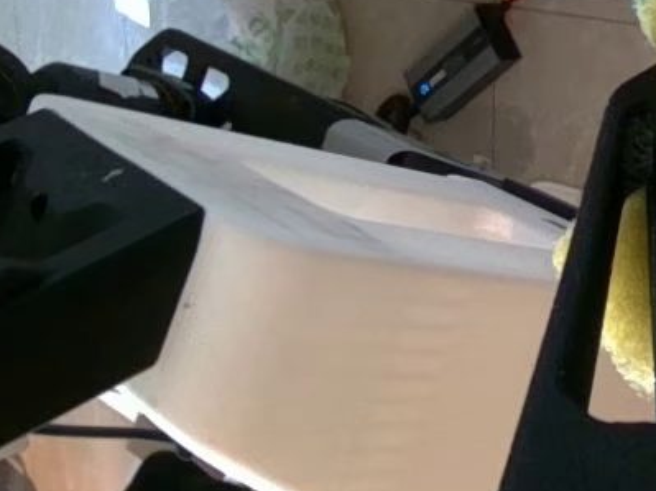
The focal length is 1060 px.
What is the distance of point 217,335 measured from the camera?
28.8 centimetres

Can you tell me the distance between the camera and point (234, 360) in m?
0.288

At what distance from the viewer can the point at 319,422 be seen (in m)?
0.305

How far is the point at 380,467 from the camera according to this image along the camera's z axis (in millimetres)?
324

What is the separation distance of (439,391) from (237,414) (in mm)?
64

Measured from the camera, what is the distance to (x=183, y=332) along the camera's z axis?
29.1 cm

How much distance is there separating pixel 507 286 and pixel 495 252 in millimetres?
29

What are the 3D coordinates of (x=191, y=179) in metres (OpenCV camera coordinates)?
(-0.036, -0.019, 0.313)

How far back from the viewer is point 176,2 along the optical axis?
2.441 m

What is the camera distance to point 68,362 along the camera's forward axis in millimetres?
280

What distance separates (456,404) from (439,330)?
2.8cm

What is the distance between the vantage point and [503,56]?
171.6 cm

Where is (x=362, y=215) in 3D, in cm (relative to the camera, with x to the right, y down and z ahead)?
(1.5, -1.1, 41.8)

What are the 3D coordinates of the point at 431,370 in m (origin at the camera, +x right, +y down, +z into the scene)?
(0.031, 0.037, 0.320)

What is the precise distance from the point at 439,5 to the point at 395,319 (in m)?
1.573

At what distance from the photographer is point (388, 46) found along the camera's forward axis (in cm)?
193.8
